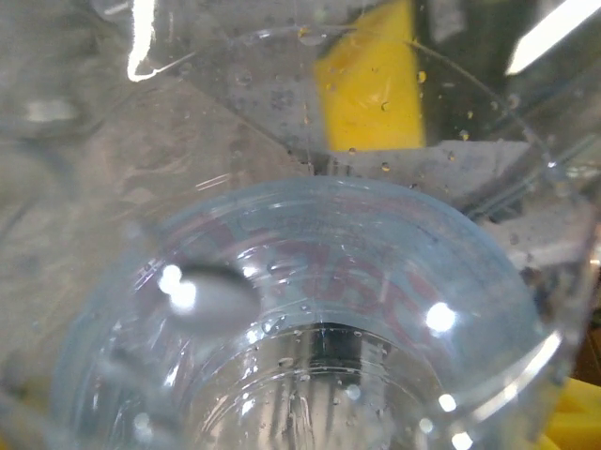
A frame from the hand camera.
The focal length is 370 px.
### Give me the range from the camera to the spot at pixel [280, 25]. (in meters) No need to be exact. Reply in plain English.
The camera is separated from the spot at pixel [280, 25] by 0.55 meters.

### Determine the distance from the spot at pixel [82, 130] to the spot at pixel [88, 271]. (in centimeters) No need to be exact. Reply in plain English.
The actual distance between the spot at pixel [82, 130] and the spot at pixel [88, 271] is close to 17 centimeters.

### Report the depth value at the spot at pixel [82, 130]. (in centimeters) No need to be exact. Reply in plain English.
Relative to the camera, the spot at pixel [82, 130] sits at a depth of 40 centimeters.

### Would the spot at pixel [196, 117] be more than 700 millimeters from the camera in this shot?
nope

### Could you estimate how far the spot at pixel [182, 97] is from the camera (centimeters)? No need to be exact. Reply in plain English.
Measured from the camera, the spot at pixel [182, 97] is 53 centimeters away.

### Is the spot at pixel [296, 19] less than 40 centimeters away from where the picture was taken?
nope

